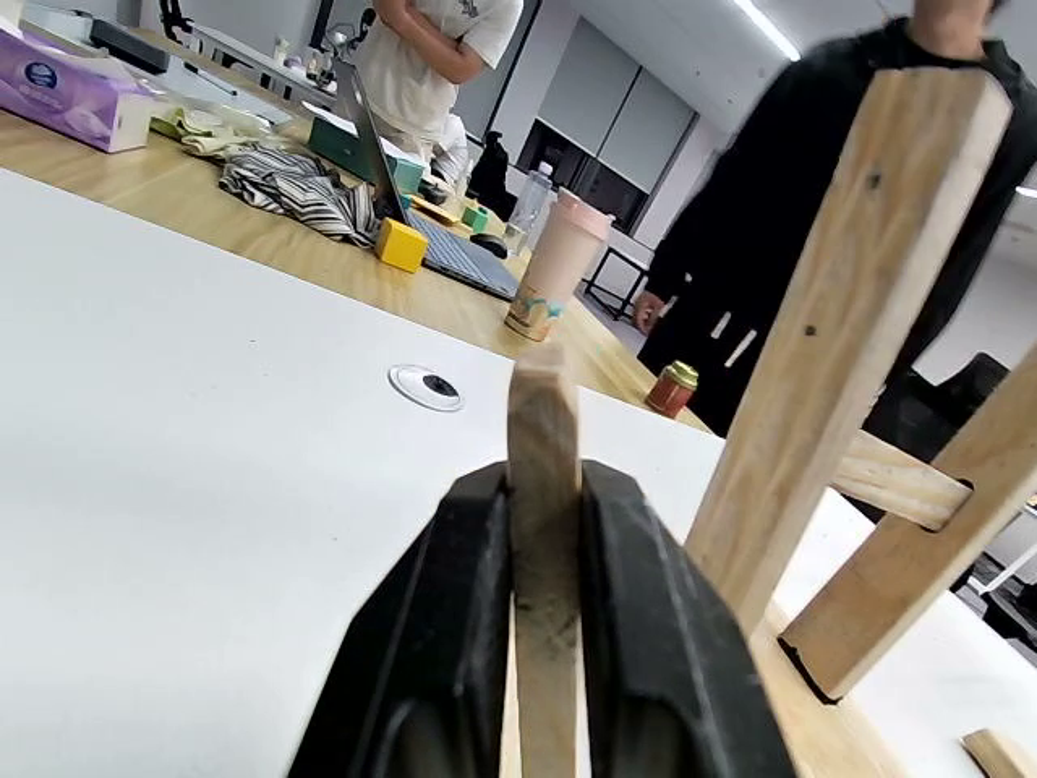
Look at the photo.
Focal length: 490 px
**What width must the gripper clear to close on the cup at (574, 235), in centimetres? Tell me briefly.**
For the cup at (574, 235), the width is 6.9cm.

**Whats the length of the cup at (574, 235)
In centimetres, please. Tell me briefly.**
The longest visible dimension of the cup at (574, 235) is 18.6cm.

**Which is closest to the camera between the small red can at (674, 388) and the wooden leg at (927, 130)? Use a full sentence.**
Between the wooden leg at (927, 130) and the small red can at (674, 388), the nearer to the camera turns out to be the wooden leg.

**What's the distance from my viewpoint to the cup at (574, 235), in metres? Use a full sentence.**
Seen from the camera, the cup at (574, 235) lies at a depth of 0.642m.

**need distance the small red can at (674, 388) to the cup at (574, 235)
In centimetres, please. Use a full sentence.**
The small red can at (674, 388) and the cup at (574, 235) are 24.2cm apart.

